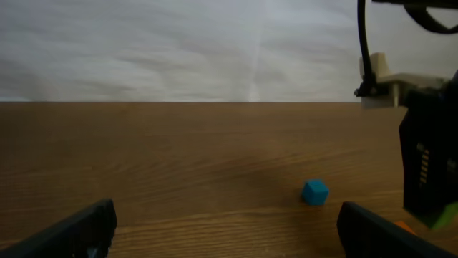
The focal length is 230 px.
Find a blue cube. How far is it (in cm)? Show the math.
Position in the image: (315, 192)
Opposite edges: (310, 204), (320, 180)
Span in the image = √((320 − 310)² + (204 − 180)²) = 26 px
Actual span ≈ 4.0 cm
Depth = focal length × actual span ÷ span in the image = 230 × 4.0 ÷ 26 = 35.4 cm
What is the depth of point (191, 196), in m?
0.342
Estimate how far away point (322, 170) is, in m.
0.429
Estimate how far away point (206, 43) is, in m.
0.574
